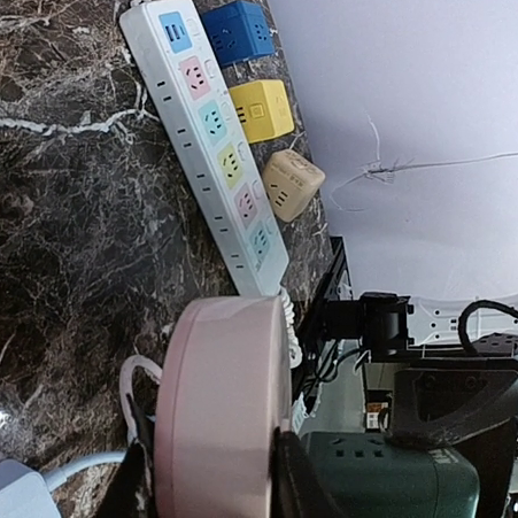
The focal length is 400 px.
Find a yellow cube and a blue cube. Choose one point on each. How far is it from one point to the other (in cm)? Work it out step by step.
Yellow cube: pixel (261, 110), depth ~ 36.3 cm
Blue cube: pixel (244, 32), depth ~ 34.0 cm
Difference in the image plane ~ 7.6 cm
Depth difference = 36.3 - 34.0 = 2.3 cm
Total distance = sqrt(difference in the image plane**2 + depth difference**2) = sqrt(7.6**2 + 2.3**2) = 7.9 cm
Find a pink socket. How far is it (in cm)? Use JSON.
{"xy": [224, 426], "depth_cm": 8.5}
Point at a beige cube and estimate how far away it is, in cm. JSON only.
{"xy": [293, 183], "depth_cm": 40.7}
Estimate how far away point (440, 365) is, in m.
0.170
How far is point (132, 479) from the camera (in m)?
0.069
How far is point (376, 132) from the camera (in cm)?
64.7
